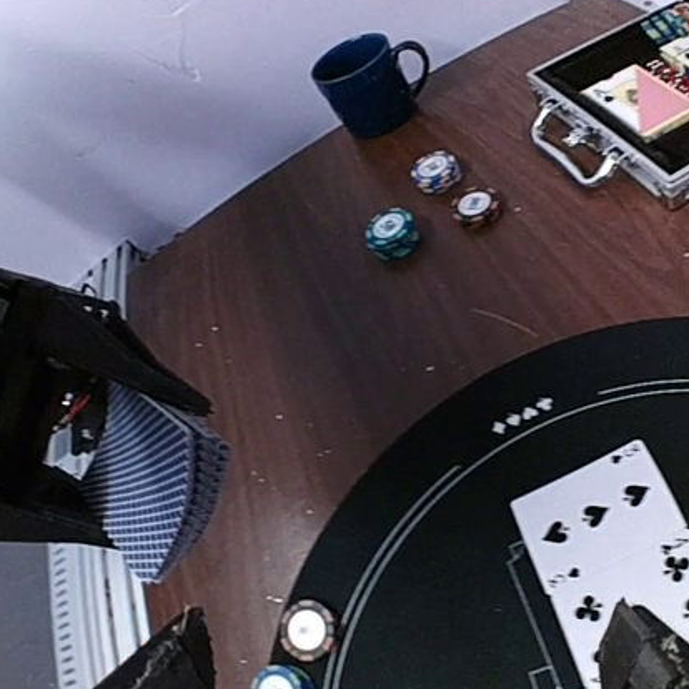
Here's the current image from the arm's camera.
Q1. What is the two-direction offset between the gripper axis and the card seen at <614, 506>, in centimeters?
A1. 11.6 to the right, then 11.4 down

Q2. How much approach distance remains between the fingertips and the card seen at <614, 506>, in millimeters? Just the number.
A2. 169

